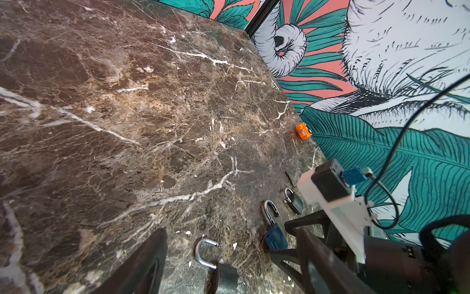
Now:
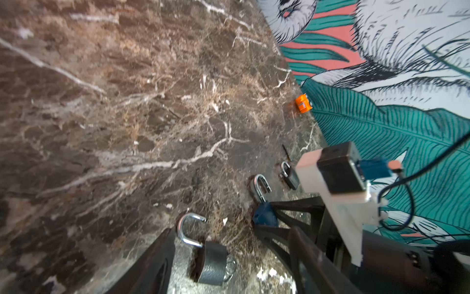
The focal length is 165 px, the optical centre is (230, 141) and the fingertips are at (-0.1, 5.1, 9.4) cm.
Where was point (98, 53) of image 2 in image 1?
[135, 114]
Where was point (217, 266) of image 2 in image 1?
[229, 286]
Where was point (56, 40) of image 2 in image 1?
[108, 110]
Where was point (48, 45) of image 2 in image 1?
[104, 115]
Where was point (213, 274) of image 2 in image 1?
[226, 292]
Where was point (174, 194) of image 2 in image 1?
[191, 222]
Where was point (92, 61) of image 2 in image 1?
[131, 121]
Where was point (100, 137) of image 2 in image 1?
[137, 179]
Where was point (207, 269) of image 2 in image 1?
[221, 289]
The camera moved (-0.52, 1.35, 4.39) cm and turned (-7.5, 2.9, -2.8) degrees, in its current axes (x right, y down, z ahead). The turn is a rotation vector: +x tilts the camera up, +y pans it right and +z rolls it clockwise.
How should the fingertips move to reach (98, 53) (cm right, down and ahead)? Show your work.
Match in image 1: (135, 114)
Lens distortion: small, but non-square pixels can throw off triangulation
Estimated depth ≈ 16.1 cm
Right of the camera ≈ -12.8 cm
Down from the camera ≈ -8.1 cm
Offset = (right, down, depth) - fingertips = (-12.8, -8.1, 16.1) - (-0.1, 5.1, 9.4) = (-12.7, -13.2, 6.7) cm
Would closing now pinch that exact spot? no
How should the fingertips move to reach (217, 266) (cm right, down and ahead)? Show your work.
Match in image 1: (229, 286)
Lens distortion: small, but non-square pixels can throw off triangulation
Estimated depth ≈ 15.9 cm
Right of the camera ≈ -1.3 cm
Down from the camera ≈ 11.2 cm
Offset = (right, down, depth) - fingertips = (-1.3, 11.2, 15.9) - (-0.1, 5.1, 9.4) = (-1.2, 6.1, 6.5) cm
Would closing now pinch that exact spot? no
